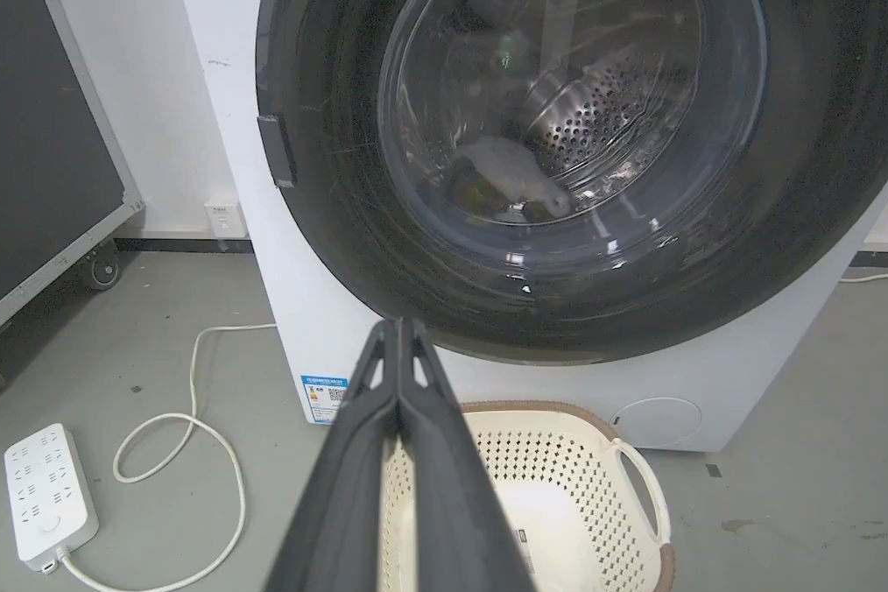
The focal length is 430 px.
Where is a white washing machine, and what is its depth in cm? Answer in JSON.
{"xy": [576, 178], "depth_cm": 41.2}
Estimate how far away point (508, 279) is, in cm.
43.7
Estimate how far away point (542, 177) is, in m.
0.42
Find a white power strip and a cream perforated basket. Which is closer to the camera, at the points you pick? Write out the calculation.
White power strip: at (46, 484), depth ≈ 62.2 cm
Cream perforated basket: at (595, 553), depth ≈ 50.8 cm
Depths: 50.8 < 62.2
Closer to the camera: cream perforated basket
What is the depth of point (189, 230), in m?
1.17
